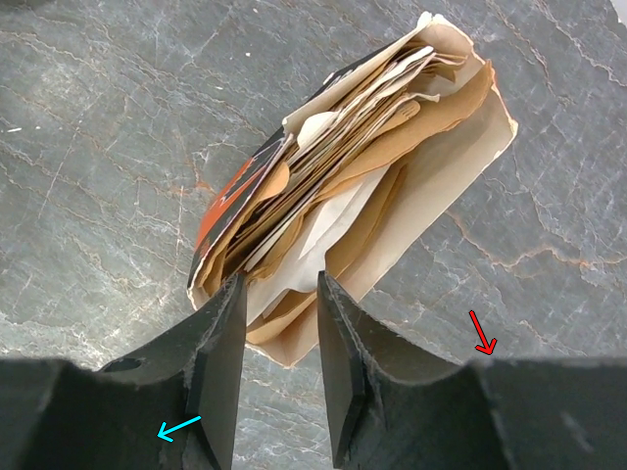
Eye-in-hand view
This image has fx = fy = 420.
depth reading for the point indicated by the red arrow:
350 mm
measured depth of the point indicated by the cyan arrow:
53 mm
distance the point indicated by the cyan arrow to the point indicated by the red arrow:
345 mm
